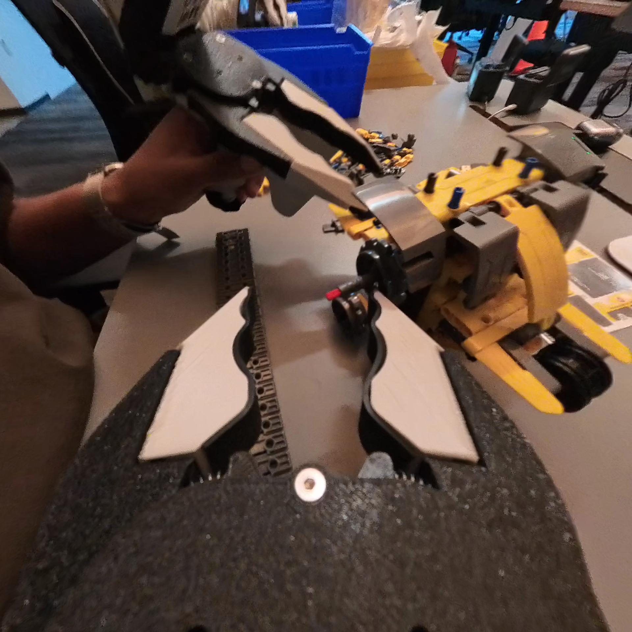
[request] Straight-line distance, the blue bin at pixel (x=307, y=61) to point (x=589, y=96)?
[reply] About 331.5 centimetres
[request] Of the blue bin at pixel (x=307, y=61) and the small black wheel at pixel (x=352, y=307), which is a longer way from the camera?
[reply] The blue bin
[request] In this image, which is closer: the red-tipped axle at pixel (x=333, y=293) or the grey track strip at pixel (x=239, y=260)?
[reply] The red-tipped axle
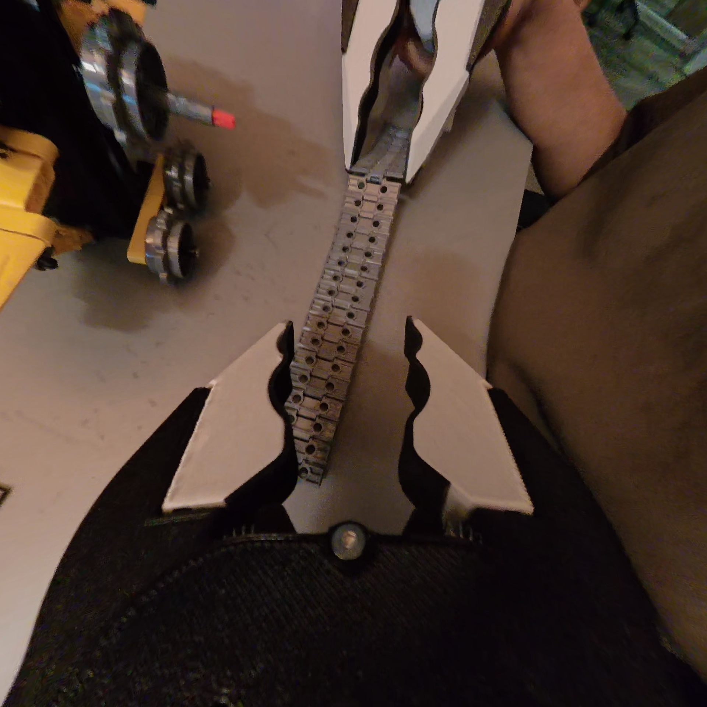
[request] Straight-line distance, the red-tipped axle at pixel (x=224, y=118) to the pale table at pixel (x=115, y=382)?
[reply] About 13.5 centimetres
[request] Of the pale table at pixel (x=115, y=382) and the red-tipped axle at pixel (x=224, y=118), which is a longer way from the camera?
[reply] The pale table
[request] In this image, which is closer: point (x=398, y=540) or point (x=296, y=409)?
[reply] Point (x=398, y=540)
